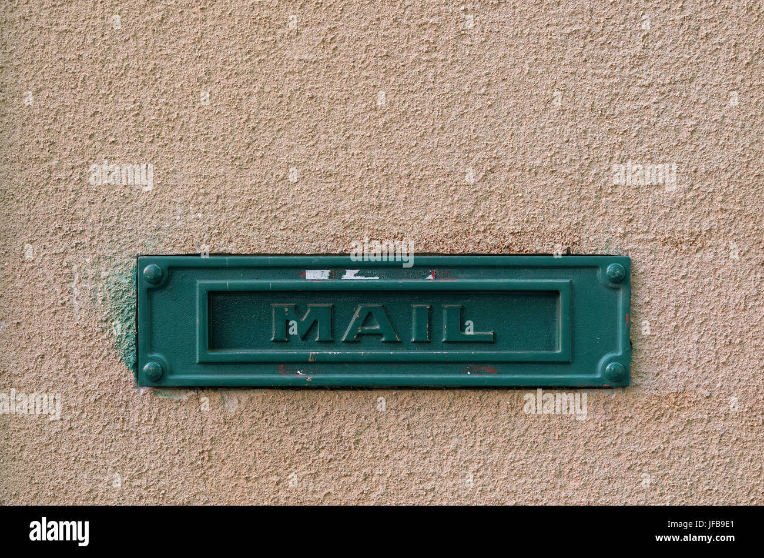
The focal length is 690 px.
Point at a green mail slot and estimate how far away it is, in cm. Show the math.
Location: (382, 324)
Edges: (137, 324), (626, 324)
Apparent span = 626 − 137 = 489 px
Actual span ≈ 26.0 cm
Depth = focal length × actual span / apparent span = 690 × 26.0 / 489 = 36.7 cm
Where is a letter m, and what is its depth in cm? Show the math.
Location: (302, 323)
Edges: (274, 321), (331, 321)
Apparent span = 331 − 274 = 57 px
Actual span ≈ 3.1 cm
Depth = focal length × actual span / apparent span = 690 × 3.1 / 57 = 37.5 cm
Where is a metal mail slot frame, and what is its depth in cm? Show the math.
Location: (564, 366)
Edges: (136, 331), (629, 324)
Apparent span = √((629 − 136)² + (331 − 324)²) = 493 px
Actual span ≈ 26.2 cm
Depth = focal length × actual span / apparent span = 690 × 26.2 / 493 = 36.7 cm
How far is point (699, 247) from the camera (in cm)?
37.2
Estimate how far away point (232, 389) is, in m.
0.377
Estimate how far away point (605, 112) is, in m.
0.370
